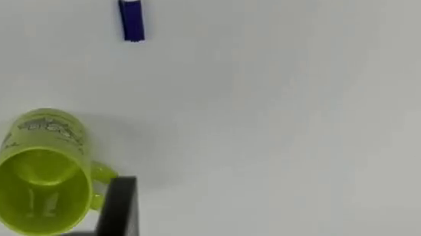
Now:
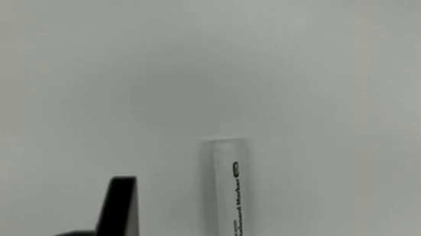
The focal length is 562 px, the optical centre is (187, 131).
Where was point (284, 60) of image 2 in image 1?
out of view
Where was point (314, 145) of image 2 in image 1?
out of view
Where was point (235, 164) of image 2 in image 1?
out of view
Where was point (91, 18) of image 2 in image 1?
out of view
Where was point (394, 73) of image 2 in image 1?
out of view
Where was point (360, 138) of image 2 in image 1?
out of view
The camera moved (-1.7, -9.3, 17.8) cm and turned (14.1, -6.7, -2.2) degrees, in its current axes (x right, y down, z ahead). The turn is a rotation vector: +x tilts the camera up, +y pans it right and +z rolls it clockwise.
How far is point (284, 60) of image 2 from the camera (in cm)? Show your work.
Same point in image 1: out of view, so can't triangulate
Depth ≈ 33.7 cm
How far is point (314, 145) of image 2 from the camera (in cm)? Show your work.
Same point in image 1: out of view, so can't triangulate
Depth ≈ 34.6 cm
